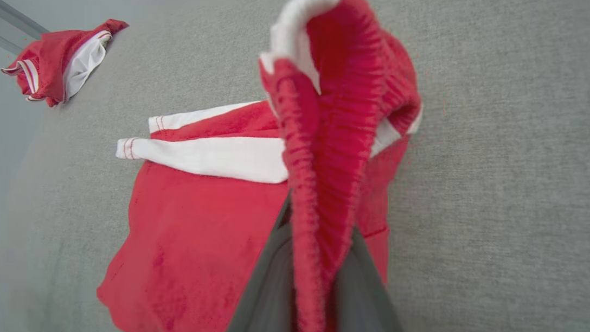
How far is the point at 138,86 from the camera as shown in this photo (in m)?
0.32

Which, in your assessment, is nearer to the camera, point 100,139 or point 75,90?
point 100,139

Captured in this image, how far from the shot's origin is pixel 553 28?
13.7 cm

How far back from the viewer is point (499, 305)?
11.2 centimetres

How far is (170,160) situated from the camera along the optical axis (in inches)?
8.29

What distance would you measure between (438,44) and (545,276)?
5.41 inches

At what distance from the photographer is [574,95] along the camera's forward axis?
0.402 ft

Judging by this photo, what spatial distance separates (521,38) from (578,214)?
0.10 metres

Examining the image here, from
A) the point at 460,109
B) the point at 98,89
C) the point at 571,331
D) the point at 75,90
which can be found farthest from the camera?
the point at 75,90

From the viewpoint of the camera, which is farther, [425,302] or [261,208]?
[261,208]

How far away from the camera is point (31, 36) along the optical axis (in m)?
0.88

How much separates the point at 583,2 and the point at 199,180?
0.860 feet

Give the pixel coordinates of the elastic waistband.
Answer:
(332, 106)

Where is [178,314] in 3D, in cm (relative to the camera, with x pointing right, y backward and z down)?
(-6.9, -16.0, 8.9)

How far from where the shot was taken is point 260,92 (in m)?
0.22

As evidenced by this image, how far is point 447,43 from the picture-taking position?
0.529 feet

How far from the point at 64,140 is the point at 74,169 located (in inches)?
3.12

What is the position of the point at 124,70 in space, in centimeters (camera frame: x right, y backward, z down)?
(-22.6, -35.9, -12.8)
